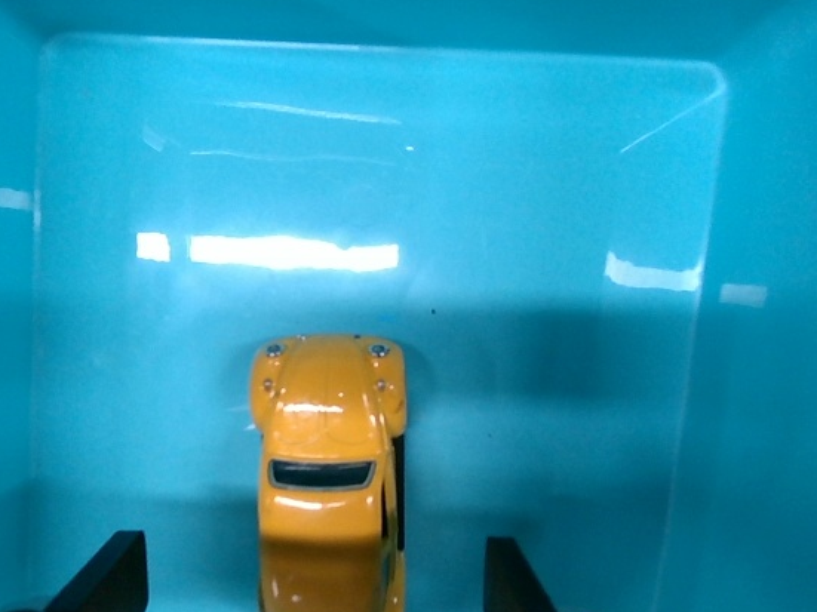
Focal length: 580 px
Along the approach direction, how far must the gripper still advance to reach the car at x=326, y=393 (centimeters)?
0.7
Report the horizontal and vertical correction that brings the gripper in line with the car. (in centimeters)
0.3 to the right / 5.0 up
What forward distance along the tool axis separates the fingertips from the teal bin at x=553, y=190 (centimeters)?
2.6
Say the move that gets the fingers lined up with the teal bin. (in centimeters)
7.4 to the right / 11.1 up
